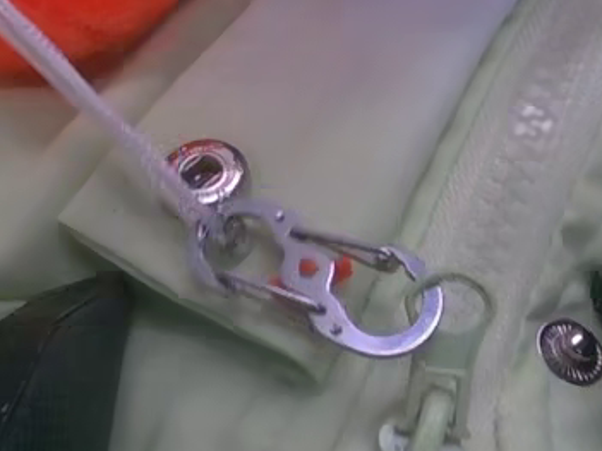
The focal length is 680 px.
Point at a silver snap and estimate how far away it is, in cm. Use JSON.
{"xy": [571, 350], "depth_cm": 9.7}
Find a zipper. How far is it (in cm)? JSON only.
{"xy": [499, 208], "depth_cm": 10.1}
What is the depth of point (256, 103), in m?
0.107
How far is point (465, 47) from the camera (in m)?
0.112
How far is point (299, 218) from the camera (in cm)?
9.3
